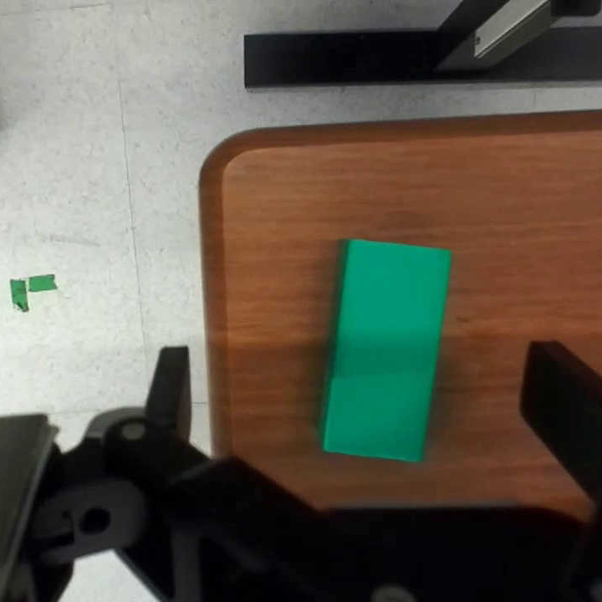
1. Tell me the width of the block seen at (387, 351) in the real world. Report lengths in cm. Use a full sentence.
The breadth of the block seen at (387, 351) is about 2.9 cm.
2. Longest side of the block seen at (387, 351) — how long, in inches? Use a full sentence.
The object referred to as the block seen at (387, 351) is roughly 2.3 in long.
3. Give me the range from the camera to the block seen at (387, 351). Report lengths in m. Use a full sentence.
The estimated depth of the block seen at (387, 351) from the camera is 0.167 m.
